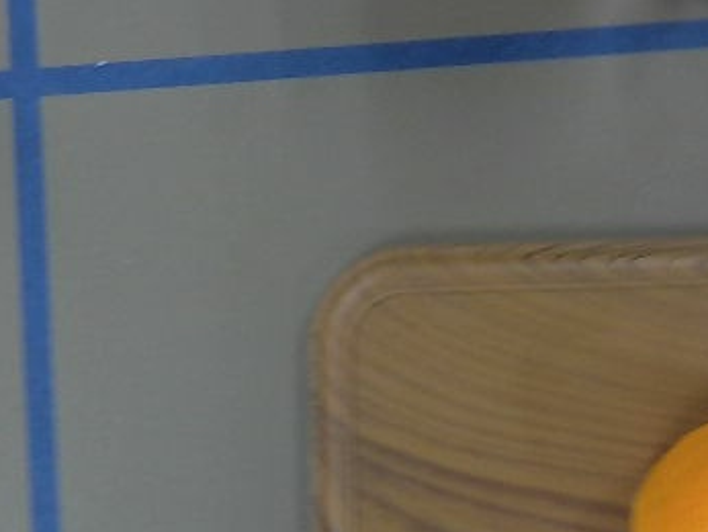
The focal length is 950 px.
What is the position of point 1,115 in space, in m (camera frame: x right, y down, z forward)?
(-0.124, -0.053, 0.329)

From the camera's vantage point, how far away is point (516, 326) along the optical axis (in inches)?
12.59

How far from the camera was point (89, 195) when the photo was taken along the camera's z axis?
1.085ft

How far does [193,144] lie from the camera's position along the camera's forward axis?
12.97 inches

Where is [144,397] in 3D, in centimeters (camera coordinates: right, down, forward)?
(-7.3, 4.6, 33.4)

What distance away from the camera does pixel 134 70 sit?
32.8 centimetres

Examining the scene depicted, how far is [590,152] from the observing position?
329 millimetres

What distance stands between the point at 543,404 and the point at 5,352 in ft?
0.608

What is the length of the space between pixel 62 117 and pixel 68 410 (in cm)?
10.2

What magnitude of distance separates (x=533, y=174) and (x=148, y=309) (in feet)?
0.466

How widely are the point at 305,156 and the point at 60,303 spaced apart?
0.100m

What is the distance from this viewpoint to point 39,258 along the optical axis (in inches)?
13.05

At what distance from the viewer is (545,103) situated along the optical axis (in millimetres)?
328

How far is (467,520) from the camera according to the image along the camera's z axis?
324mm

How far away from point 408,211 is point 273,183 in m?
0.048

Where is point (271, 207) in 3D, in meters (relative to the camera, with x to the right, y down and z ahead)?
(-0.029, -0.020, 0.331)

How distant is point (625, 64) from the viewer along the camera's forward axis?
32.7cm

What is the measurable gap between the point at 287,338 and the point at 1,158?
0.389ft
